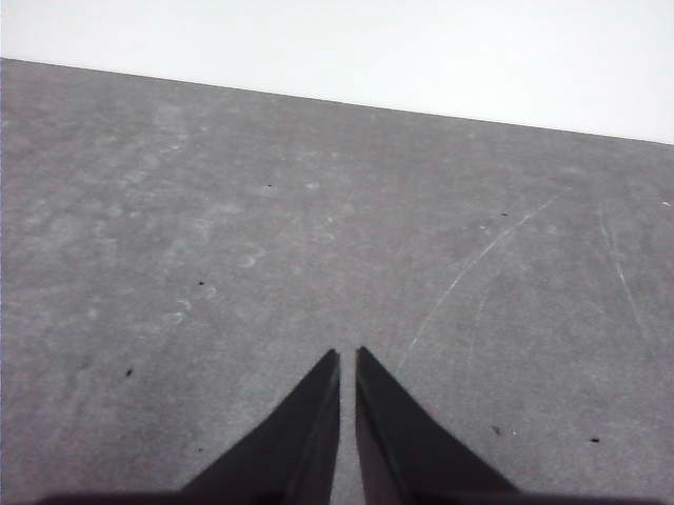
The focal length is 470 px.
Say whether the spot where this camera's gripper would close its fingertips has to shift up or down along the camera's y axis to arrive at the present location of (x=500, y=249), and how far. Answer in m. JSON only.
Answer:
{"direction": "up", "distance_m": 0.031}

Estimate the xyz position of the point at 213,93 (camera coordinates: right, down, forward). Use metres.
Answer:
(-0.183, -0.220, 0.662)

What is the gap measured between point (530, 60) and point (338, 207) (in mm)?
393

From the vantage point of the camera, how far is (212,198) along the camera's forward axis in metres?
0.42

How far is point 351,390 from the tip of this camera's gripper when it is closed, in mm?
143

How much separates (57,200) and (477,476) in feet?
1.35

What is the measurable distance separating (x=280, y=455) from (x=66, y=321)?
25.2 centimetres

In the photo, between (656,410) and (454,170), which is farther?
(454,170)

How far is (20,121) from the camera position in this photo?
1.661ft

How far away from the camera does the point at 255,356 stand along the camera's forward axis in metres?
0.27

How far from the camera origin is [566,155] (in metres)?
0.61

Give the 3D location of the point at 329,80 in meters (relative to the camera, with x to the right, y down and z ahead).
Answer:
(-0.023, -0.241, 0.672)

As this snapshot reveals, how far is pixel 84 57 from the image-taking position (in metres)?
0.68

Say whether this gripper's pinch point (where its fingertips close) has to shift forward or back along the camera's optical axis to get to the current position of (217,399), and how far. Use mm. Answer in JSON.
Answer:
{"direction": "forward", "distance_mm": 122}

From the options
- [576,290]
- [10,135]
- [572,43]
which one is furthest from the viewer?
[572,43]

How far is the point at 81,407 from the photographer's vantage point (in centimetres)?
23.1

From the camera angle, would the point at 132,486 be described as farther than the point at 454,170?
No

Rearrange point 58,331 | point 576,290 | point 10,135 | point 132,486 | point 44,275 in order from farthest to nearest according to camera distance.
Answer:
1. point 10,135
2. point 576,290
3. point 44,275
4. point 58,331
5. point 132,486

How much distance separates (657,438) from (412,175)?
0.33 m

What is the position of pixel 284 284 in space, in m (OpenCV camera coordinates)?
(-0.042, 0.023, 0.329)

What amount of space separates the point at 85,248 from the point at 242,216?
0.388 feet

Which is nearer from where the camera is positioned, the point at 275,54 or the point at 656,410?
the point at 656,410

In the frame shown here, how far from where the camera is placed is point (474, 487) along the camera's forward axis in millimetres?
66

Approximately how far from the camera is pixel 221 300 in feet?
1.01

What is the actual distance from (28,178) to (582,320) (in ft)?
1.50

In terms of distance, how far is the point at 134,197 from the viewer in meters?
0.40

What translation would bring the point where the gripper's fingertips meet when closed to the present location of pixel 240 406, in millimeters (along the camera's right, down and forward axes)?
(-54, 50, 120)
